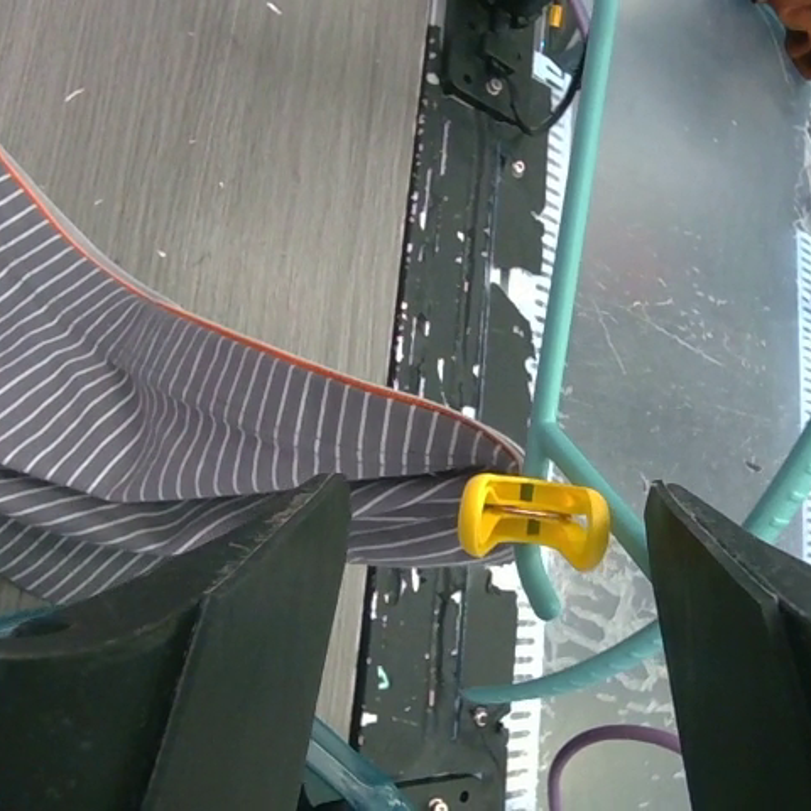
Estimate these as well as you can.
> is the yellow clip @ (517, 511) left or right of the striped cloth @ (44, 421) in this picture?
right
> which direction in depth does the yellow clip @ (517, 511) travel to get to the striped cloth @ (44, 421): farther from the camera or closer to it?
farther
